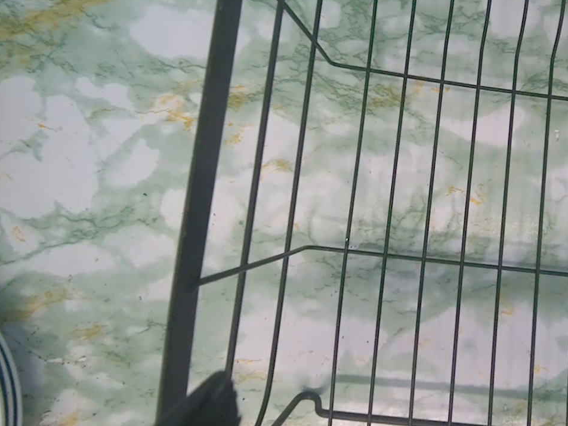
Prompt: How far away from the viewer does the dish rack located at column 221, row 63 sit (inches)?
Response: 6.2 inches

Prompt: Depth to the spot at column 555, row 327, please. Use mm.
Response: 251 millimetres

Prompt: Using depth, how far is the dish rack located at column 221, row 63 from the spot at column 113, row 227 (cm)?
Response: 20.6 centimetres

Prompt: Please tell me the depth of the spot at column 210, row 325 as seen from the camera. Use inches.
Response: 12.5 inches

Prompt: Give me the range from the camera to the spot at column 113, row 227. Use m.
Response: 0.336 metres

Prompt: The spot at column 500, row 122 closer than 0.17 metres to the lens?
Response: no

